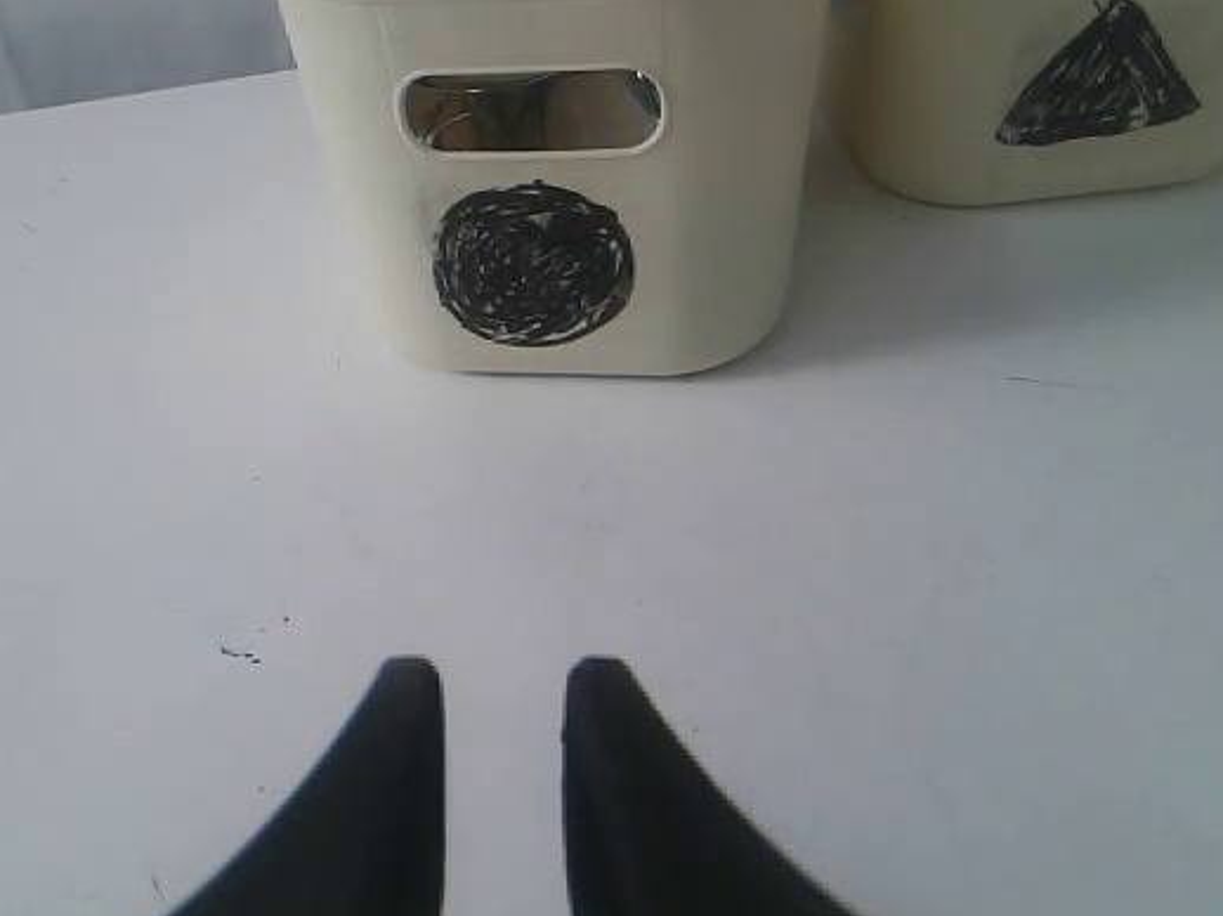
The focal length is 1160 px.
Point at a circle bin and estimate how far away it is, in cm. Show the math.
Position in the image: (551, 154)
Edge pixels: (322, 147), (806, 147)
Apparent size = 806 - 322 = 484 px
Real size: about 15.9 cm
Distance from the camera = focal length * real size / apparent size = 1160 * 15.9 / 484 = 38.1 cm
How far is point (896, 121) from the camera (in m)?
0.491
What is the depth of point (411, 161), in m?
0.375
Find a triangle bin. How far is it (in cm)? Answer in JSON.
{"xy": [1058, 60], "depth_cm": 45.0}
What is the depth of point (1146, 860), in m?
0.272
